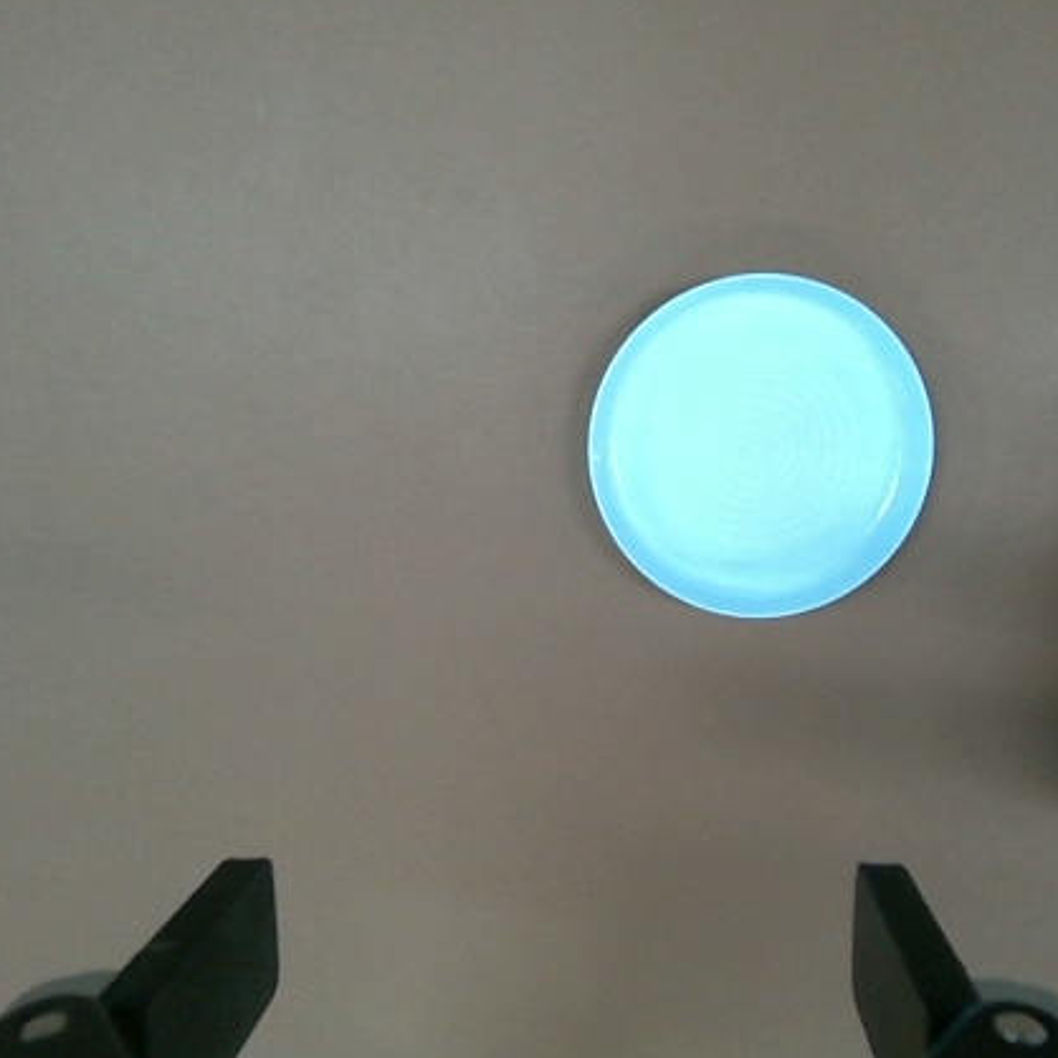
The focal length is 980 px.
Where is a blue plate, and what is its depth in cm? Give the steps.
Location: (763, 449)
Edge pixels: (637, 569), (884, 322)
Size in pixels = √((884 − 637)² + (569 − 322)²) = 349 px
True size ≈ 18.8 cm
Depth = focal length × true size ÷ size in pixels = 980 × 18.8 ÷ 349 = 52.8 cm
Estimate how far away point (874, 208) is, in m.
0.528
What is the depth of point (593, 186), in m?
0.530
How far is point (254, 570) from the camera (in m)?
0.569
